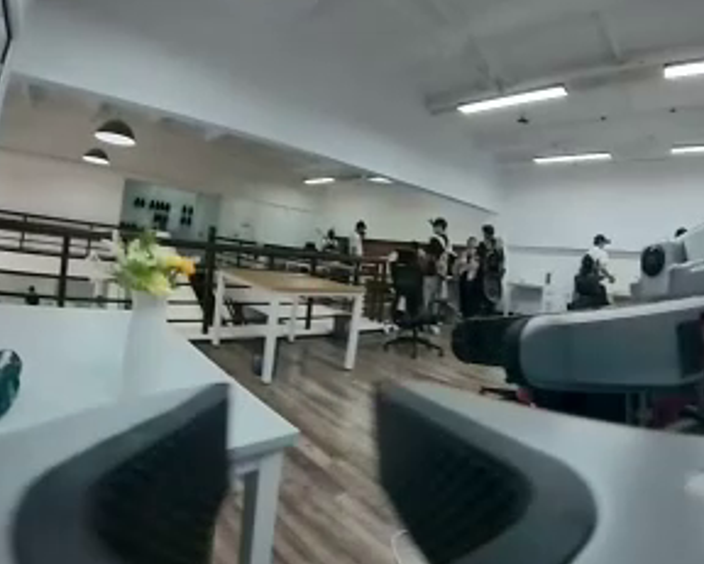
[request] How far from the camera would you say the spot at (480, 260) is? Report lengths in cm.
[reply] 563.9 cm
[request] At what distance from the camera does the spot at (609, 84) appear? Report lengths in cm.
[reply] 387.2 cm
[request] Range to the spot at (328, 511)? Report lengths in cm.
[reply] 151.7 cm
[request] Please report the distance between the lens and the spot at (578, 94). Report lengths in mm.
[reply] 4249 mm
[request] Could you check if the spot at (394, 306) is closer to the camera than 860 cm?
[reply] Yes
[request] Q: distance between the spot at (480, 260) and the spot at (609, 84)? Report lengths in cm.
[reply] 308.9 cm
